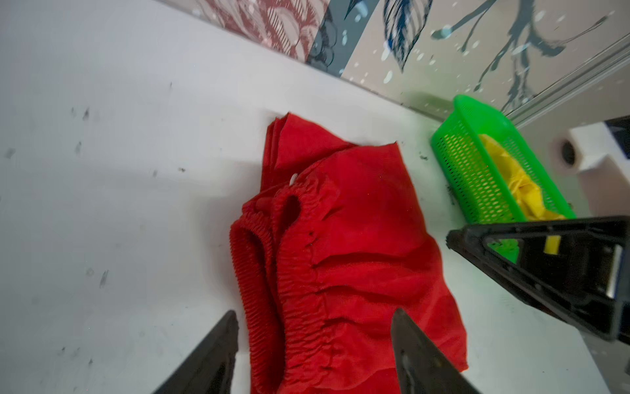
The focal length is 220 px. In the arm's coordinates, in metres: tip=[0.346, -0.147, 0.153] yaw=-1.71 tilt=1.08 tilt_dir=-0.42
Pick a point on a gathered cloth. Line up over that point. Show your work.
Gathered cloth: pixel (358, 239)
Going straight down, the gripper lands at: (250, 328)
Offset right in the picture: about 0.116 m
Offset up in the picture: about 0.087 m
Picture right, in the arm's axes = (cos(yaw), sin(yaw)) = (cos(-1.71), sin(-1.71)) = (-0.139, -0.990)
Picture up, in the arm's axes = (-sin(yaw), cos(yaw)) = (0.990, -0.139)
Move = offset right * picture right + offset up * picture up = 0.116 * (-0.139, -0.990) + 0.087 * (0.990, -0.139) = (0.070, -0.127) m
Target = tip + move = (0.346, -0.147) + (0.070, -0.127) = (0.416, -0.274) m
Distance to move = sqrt(0.070^2 + (-0.127)^2) = 0.145 m
Lined up to begin with (within 0.02 m)? 0.145 >= 0.02, so no
